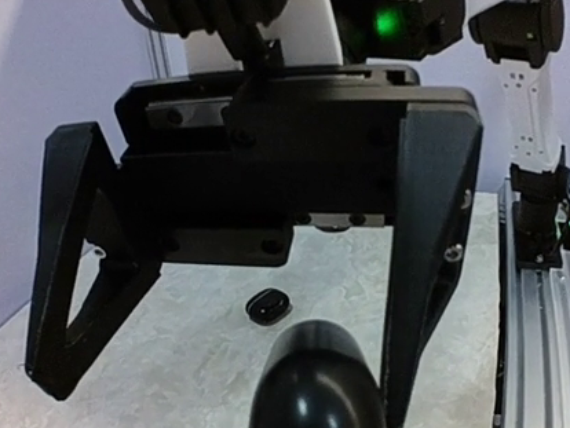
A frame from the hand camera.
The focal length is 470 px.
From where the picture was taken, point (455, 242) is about 13 cm away.
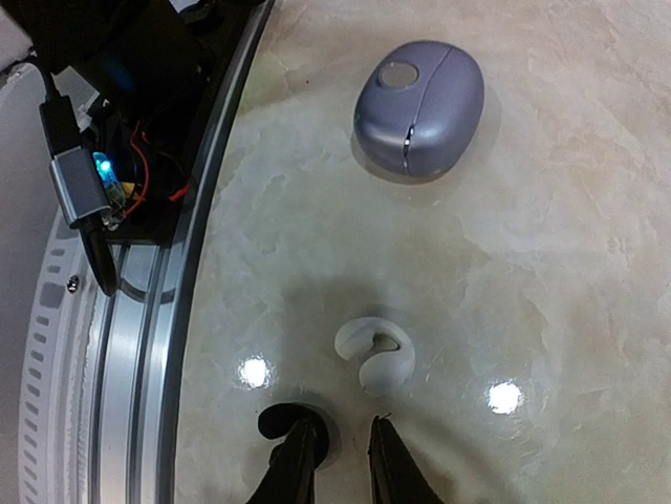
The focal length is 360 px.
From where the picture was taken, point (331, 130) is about 16 cm away.
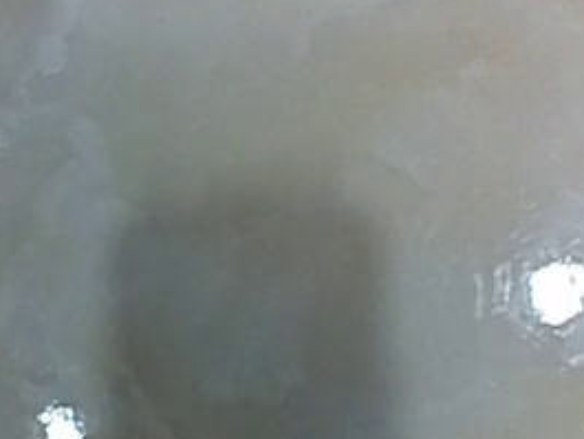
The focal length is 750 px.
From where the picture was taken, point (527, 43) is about 10 cm away.
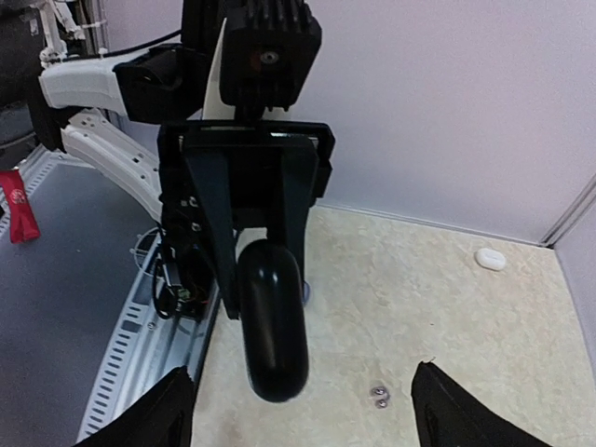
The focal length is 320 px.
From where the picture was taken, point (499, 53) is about 37 cm away.
